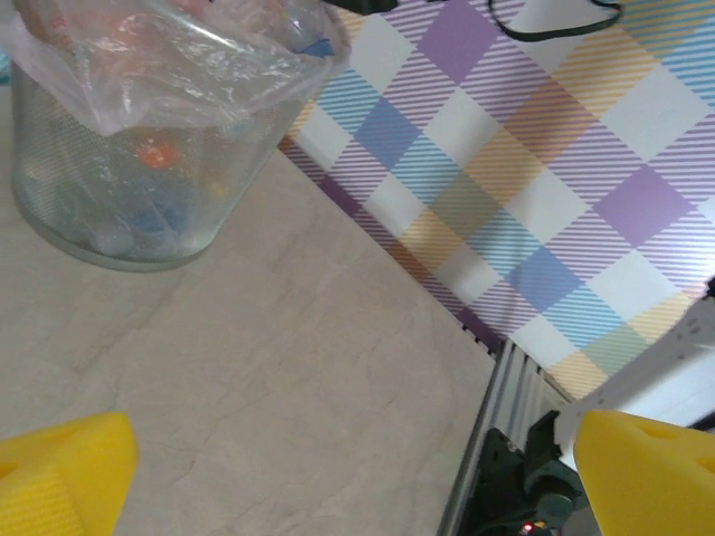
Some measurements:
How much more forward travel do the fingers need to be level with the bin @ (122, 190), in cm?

29.5

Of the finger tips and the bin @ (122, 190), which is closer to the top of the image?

The bin @ (122, 190)

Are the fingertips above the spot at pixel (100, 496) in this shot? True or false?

True

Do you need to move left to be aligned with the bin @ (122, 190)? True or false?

True

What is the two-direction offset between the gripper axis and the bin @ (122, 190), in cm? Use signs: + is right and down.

(-19.5, 3.0)

